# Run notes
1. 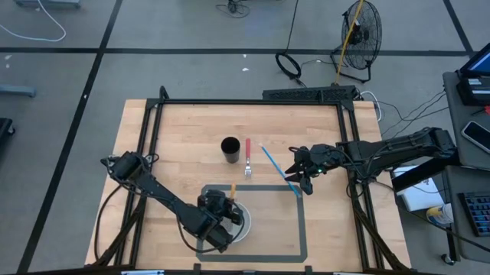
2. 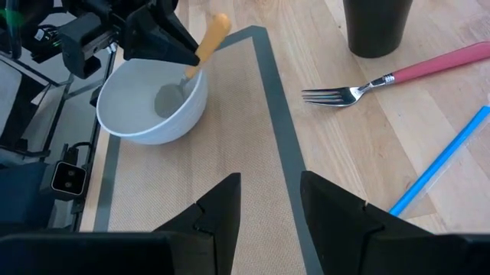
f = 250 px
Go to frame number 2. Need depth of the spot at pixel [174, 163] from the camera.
about 339 mm
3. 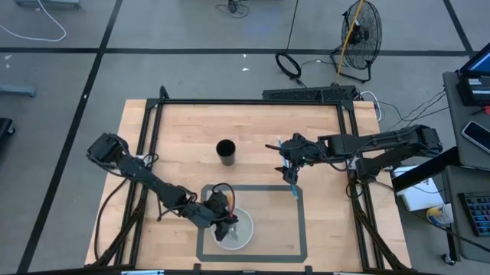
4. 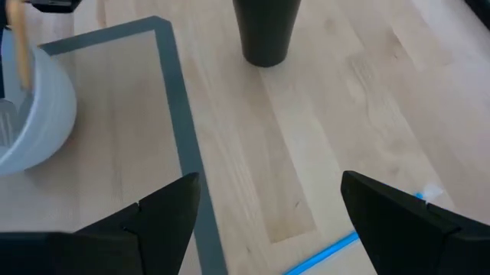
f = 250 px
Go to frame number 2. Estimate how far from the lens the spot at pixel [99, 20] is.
about 213 mm
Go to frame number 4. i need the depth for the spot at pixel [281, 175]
about 268 mm
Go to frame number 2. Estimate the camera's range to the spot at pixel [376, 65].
about 294 mm
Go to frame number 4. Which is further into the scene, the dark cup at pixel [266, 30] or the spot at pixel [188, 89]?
the spot at pixel [188, 89]
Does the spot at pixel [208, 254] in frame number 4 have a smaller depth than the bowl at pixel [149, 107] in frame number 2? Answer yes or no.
yes
